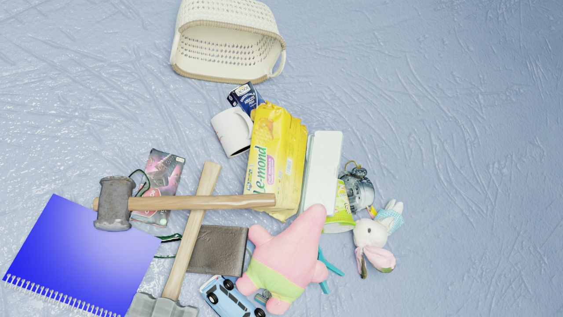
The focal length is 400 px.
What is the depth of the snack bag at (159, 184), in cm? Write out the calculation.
Opposite edges: (166, 152), (146, 223)
True size ≈ 15.1 cm
Apparent size = √((166 - 146)² + (223 - 152)²) = 74 px
Distance from the camera = focal length × true size / apparent size = 400 × 15.1 / 74 = 81.6 cm
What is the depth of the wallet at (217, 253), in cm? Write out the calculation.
Opposite edges: (192, 250), (245, 250)
True size ≈ 10.6 cm
Apparent size = 245 - 192 = 53 px
Distance from the camera = focal length × true size / apparent size = 400 × 10.6 / 53 = 80.0 cm
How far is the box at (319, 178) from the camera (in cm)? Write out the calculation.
Opposite edges: (337, 130), (327, 216)
True size ≈ 19.4 cm
Apparent size = √((337 - 327)² + (216 - 130)²) = 87 px
Distance from the camera = focal length × true size / apparent size = 400 × 19.4 / 87 = 89.2 cm
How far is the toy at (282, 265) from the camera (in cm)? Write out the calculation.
Opposite edges: (322, 205), (270, 313)
True size ≈ 24.3 cm
Apparent size = √((322 - 270)² + (313 - 205)²) = 120 px
Distance from the camera = focal length × true size / apparent size = 400 × 24.3 / 120 = 81.0 cm
